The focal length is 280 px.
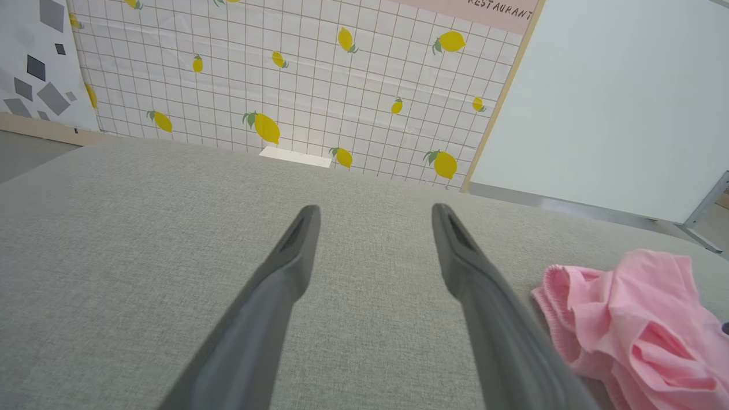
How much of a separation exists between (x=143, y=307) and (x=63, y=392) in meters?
0.057

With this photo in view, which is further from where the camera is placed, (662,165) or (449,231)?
(662,165)

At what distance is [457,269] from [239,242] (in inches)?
8.64

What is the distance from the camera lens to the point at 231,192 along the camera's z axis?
1.023 feet

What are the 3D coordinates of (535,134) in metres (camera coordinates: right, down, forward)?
(0.623, -0.257, 0.997)

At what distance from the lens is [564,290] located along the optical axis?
0.783 feet

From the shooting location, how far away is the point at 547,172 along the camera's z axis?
1080 mm

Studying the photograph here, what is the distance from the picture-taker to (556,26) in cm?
80.3

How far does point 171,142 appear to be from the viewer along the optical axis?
1.341ft

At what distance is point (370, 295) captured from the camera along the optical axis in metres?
0.229

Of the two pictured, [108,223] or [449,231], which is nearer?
[449,231]

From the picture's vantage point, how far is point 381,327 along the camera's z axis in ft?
0.685

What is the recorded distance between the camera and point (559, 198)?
1144 millimetres

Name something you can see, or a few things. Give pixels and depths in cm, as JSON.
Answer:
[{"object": "lemon-patterned wall", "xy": [296, 83], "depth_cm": 79.3}]

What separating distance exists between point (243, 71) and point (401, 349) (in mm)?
845

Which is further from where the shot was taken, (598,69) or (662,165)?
(662,165)

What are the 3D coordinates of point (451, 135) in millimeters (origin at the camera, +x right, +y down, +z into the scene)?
(270, -216, 858)

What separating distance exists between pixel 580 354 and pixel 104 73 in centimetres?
122.6
